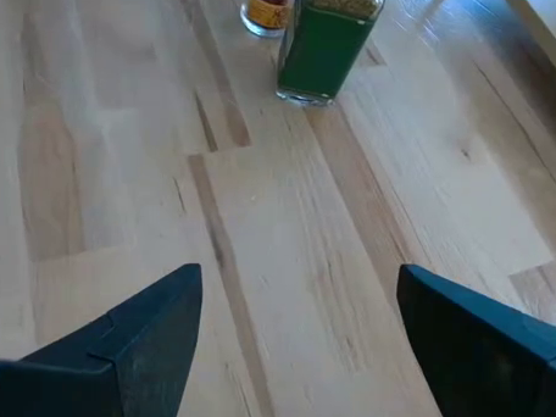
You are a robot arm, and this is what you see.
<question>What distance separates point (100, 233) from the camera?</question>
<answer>20.5 cm</answer>
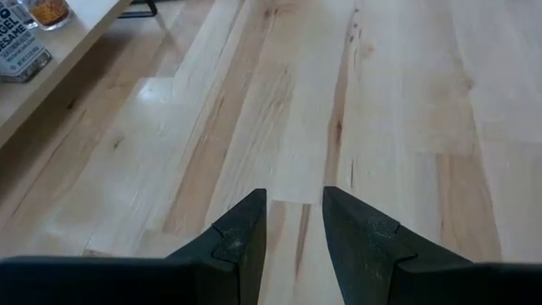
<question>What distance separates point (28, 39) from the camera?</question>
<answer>27.7 cm</answer>
